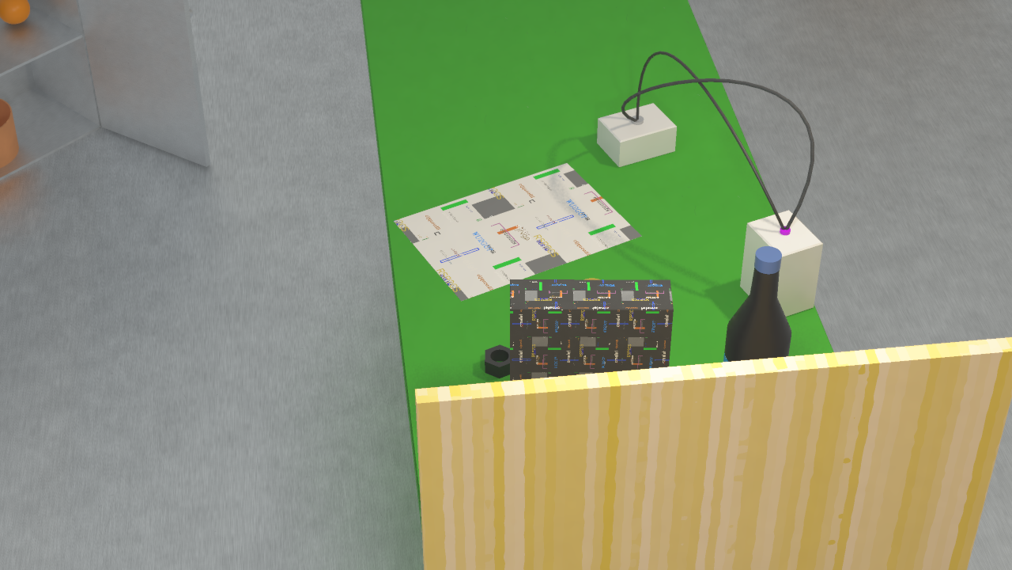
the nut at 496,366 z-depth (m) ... 2.18
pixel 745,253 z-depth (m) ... 2.29
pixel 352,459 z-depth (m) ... 2.97
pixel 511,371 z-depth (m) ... 1.93
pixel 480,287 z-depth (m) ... 2.34
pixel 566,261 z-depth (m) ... 2.38
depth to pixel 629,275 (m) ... 2.36
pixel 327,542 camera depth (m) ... 2.82
